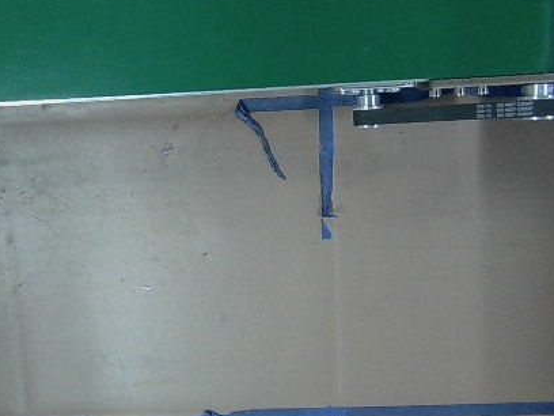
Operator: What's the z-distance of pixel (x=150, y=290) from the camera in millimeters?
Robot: 481 millimeters
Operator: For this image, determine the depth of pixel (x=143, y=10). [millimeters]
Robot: 384 millimeters
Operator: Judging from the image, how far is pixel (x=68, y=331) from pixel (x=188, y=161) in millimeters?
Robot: 164 millimeters
